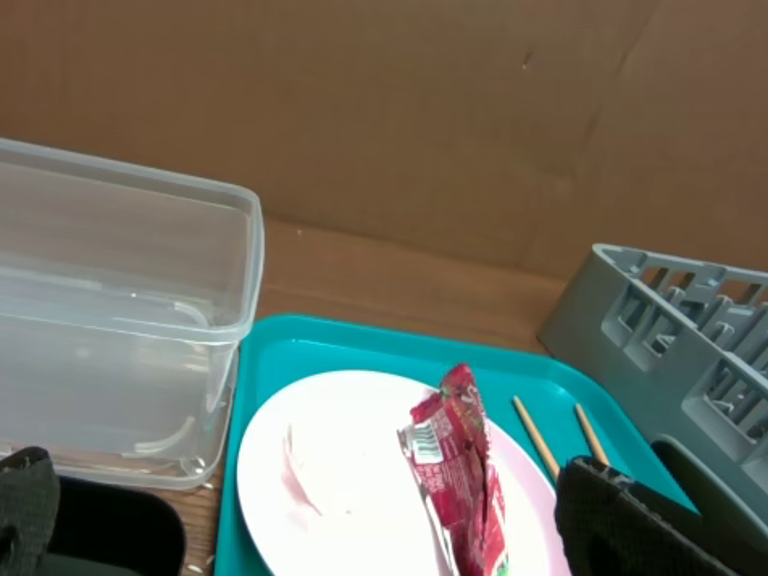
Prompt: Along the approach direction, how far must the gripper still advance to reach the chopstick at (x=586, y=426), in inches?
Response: 9.5 in in the pointing direction.

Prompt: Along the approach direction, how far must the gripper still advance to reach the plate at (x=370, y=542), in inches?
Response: 4.5 in in the pointing direction.

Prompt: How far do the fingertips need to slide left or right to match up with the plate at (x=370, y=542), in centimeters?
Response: Something like 3.1 cm to the right.

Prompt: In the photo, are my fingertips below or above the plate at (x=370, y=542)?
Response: In the photo, the fingertips are above the plate at (x=370, y=542).

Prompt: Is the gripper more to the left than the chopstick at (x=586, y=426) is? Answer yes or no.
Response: Yes

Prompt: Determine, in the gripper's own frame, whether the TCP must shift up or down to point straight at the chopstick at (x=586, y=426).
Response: It's down in the gripper's frame.

